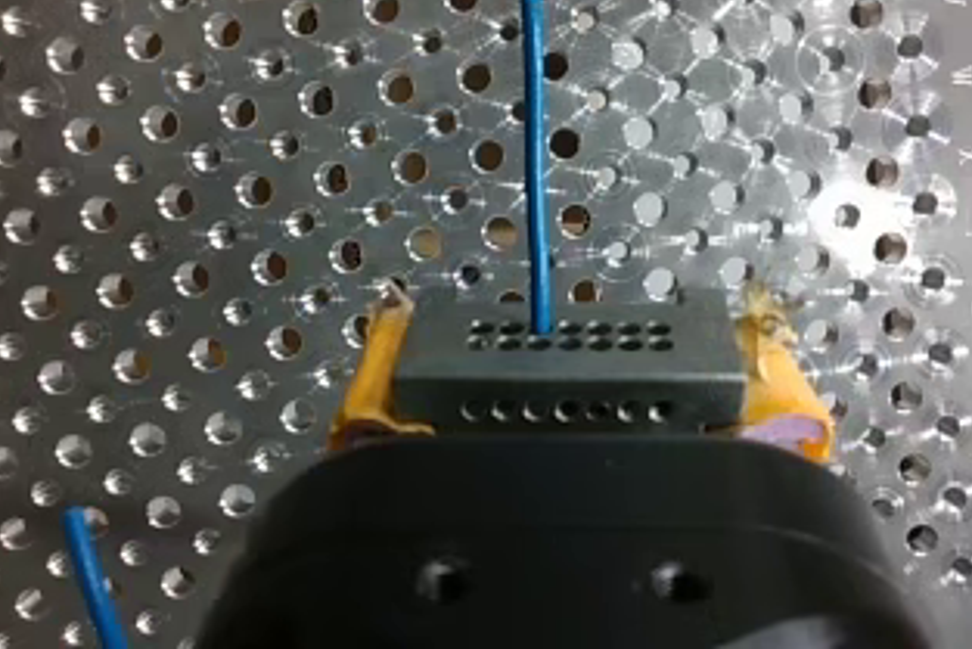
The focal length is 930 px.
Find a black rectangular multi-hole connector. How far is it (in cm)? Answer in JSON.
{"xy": [635, 364], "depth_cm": 10.9}
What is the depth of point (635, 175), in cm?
24.0
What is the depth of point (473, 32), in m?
0.23
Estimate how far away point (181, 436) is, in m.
0.25
